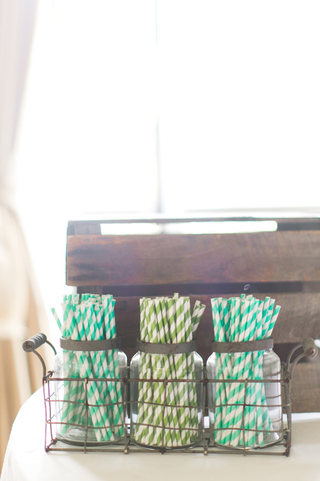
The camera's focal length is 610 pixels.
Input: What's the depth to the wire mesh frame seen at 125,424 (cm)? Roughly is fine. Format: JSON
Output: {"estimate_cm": 79}
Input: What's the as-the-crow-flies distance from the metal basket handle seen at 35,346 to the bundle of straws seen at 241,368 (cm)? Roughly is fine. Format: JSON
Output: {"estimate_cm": 28}
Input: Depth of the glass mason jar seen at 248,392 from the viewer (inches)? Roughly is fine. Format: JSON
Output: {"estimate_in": 31}
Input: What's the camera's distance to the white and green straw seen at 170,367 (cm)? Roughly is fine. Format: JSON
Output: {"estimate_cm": 80}
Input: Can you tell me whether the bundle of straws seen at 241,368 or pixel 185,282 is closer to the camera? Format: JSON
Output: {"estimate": "bundle of straws seen at 241,368"}
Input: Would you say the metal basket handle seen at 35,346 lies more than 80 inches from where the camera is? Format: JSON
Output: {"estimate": false}
